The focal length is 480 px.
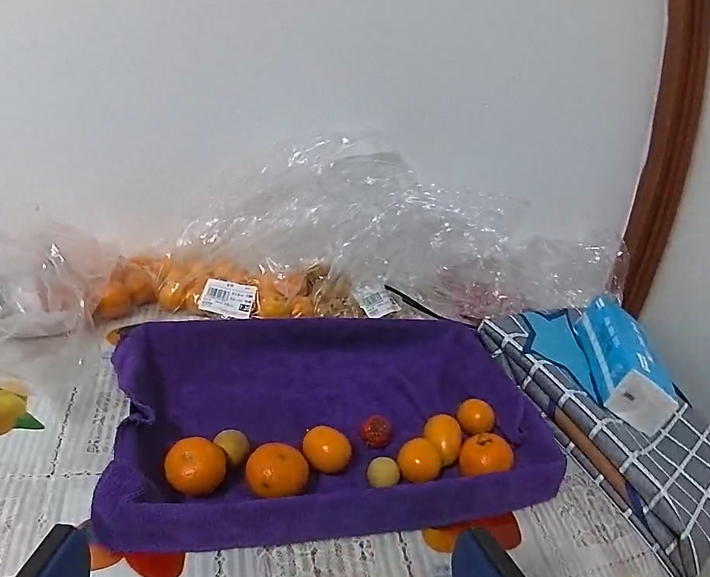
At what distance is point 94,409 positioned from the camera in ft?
1.108

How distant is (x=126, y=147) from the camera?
0.493m

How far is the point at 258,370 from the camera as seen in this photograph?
0.420m

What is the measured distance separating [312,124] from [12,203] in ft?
1.228

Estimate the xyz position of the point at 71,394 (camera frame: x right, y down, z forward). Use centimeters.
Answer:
(-24.0, 8.2, 34.7)

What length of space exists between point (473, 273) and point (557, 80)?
0.316 meters

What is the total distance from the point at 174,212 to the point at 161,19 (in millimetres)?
237

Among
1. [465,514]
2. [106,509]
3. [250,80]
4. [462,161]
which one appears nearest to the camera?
[106,509]

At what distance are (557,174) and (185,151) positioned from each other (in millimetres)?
507

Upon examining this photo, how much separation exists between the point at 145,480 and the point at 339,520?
125 millimetres

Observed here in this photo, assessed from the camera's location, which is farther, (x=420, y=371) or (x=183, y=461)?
(x=420, y=371)

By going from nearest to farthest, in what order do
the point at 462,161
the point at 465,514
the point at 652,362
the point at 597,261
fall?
the point at 465,514
the point at 652,362
the point at 462,161
the point at 597,261

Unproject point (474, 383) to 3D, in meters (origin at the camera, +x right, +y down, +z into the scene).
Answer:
(0.116, 0.087, 0.444)

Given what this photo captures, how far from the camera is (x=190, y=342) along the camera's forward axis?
405 mm

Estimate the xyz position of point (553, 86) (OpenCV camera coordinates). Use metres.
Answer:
(0.285, -0.296, 0.593)

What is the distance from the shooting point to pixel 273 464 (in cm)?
28.7

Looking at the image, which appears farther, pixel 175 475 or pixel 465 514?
pixel 465 514

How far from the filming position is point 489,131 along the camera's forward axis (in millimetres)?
602

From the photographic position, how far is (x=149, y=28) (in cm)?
44.4

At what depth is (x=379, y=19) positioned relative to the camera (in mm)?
508

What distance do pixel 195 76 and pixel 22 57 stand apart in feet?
0.686

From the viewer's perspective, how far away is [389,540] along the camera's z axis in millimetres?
288
